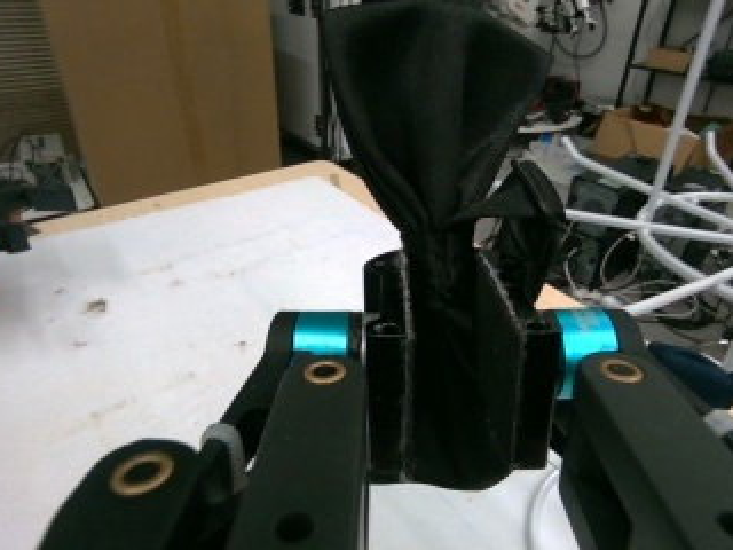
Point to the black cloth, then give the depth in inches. (443, 230), 3.8 inches
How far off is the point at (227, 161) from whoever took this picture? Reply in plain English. In camera coordinates, the point at (227, 161) has a depth of 80.6 inches.
